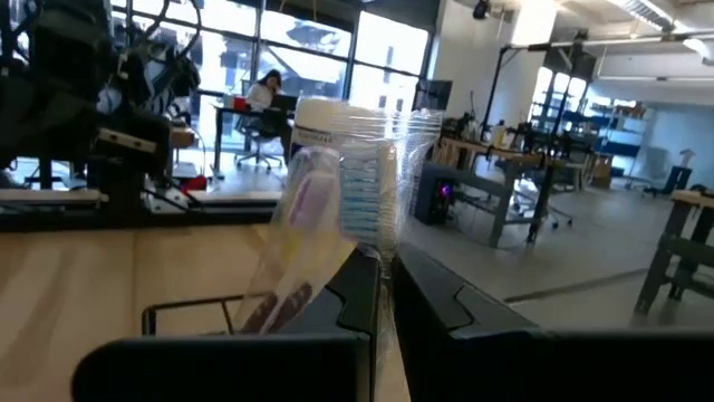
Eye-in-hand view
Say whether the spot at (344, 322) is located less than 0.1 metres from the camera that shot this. yes
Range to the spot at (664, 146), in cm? 425.1
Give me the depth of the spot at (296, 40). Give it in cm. 383.5
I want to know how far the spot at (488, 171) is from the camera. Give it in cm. 339.3
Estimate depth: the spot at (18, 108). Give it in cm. 27.4
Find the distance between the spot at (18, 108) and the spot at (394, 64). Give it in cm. 444.7
